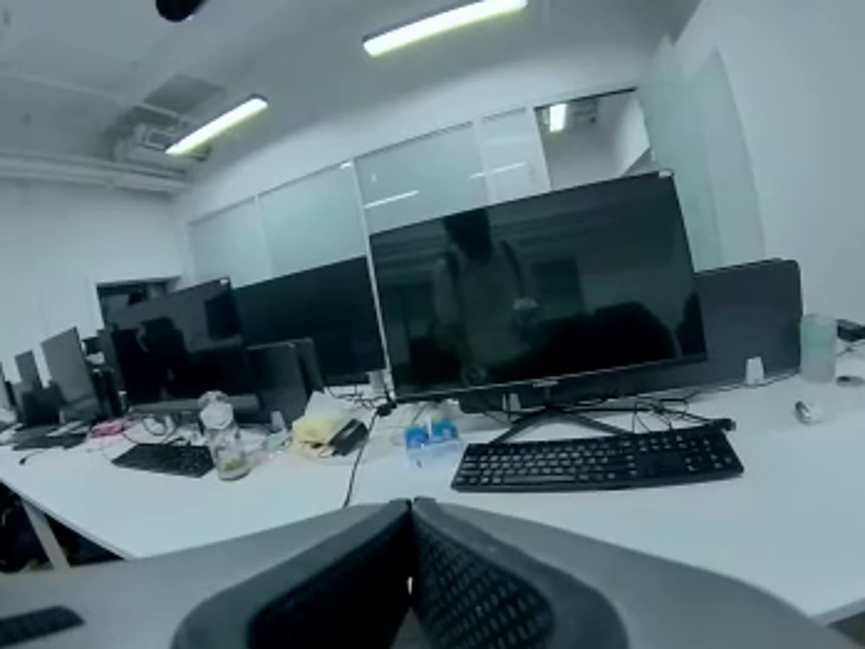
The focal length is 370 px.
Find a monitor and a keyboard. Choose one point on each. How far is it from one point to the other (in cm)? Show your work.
Monitor: at (553, 291), depth ≈ 66.3 cm
Keyboard: at (675, 457), depth ≈ 47.0 cm
Gap across the image ≈ 28.6 cm
Depth gap = 66.3 - 47.0 = 19.3 cm
Straight-line distance = √(gap across the image² + depth gap²) = √(28.6² + 19.3²) = 34.5 cm
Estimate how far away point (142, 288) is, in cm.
374.3
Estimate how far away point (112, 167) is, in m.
2.962
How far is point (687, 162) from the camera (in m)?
2.040
